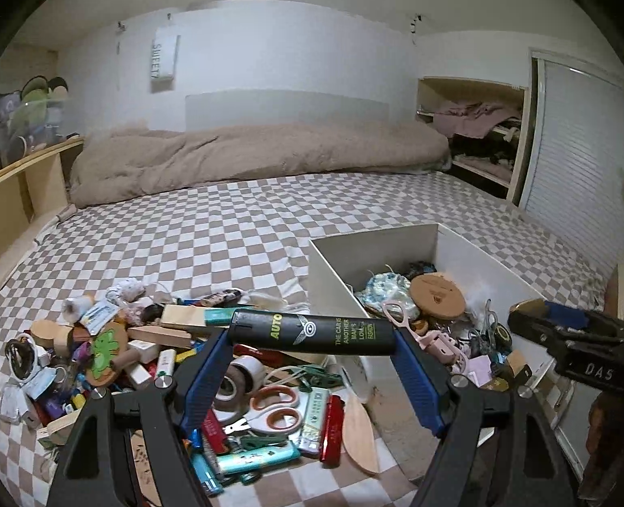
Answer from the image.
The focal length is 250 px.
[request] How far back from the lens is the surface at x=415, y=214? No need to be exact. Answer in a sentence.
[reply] The camera is separated from the surface at x=415, y=214 by 75 centimeters.
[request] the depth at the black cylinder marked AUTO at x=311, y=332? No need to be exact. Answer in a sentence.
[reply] The distance from the camera to the black cylinder marked AUTO at x=311, y=332 is 11 centimeters.
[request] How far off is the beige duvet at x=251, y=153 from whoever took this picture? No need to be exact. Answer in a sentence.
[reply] The distance from the camera to the beige duvet at x=251, y=153 is 96 centimeters.
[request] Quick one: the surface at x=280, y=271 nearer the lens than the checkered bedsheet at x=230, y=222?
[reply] Yes
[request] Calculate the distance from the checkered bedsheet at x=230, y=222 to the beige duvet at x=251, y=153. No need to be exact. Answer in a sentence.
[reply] In the real scene, the checkered bedsheet at x=230, y=222 and the beige duvet at x=251, y=153 are separated by 46 centimeters, point to point.
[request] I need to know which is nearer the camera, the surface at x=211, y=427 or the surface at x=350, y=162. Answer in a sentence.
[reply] Of the surface at x=211, y=427 and the surface at x=350, y=162, the shallower in depth is the surface at x=211, y=427.
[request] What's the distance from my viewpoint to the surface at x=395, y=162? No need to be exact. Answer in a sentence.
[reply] The distance from the camera to the surface at x=395, y=162 is 110 centimeters.
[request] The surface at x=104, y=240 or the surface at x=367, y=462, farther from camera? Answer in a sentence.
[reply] Between the surface at x=104, y=240 and the surface at x=367, y=462, the object deeper in the scene is the surface at x=104, y=240.
